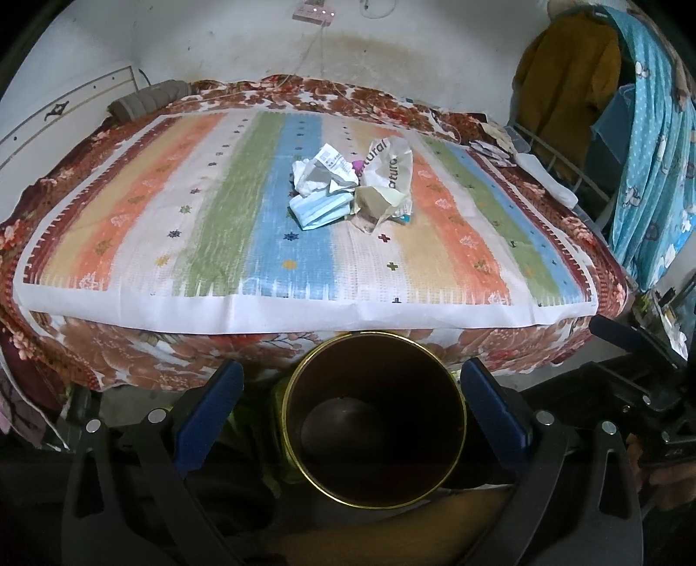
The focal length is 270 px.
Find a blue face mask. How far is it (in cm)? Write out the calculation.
Position in the image: (317, 209)
Edge pixels: (294, 214), (351, 201)
Size in the image = sqrt((351 - 294)^2 + (214 - 201)^2) = 58 px
Actual size ≈ 9.0 cm
Depth = focal length * actual size / size in the image = 270 * 9.0 / 58 = 41.9 cm
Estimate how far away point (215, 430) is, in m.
0.08
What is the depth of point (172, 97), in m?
0.75
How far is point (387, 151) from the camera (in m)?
0.39
